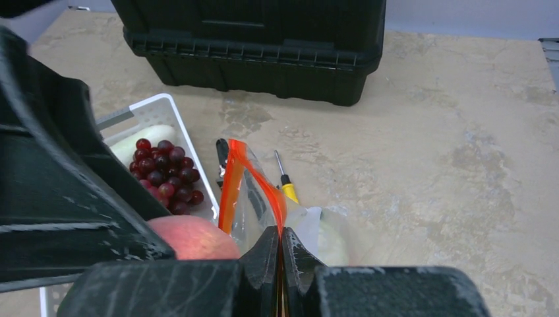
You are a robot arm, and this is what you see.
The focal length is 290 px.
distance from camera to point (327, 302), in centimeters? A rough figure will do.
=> Estimated at 3 cm.
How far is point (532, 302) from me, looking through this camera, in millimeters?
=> Close to 340 mm.
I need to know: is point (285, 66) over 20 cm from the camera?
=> yes
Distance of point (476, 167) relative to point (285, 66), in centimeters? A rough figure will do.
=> Straight line: 33 cm.
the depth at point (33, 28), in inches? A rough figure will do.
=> Depth: 27 in.
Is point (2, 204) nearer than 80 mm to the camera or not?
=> no
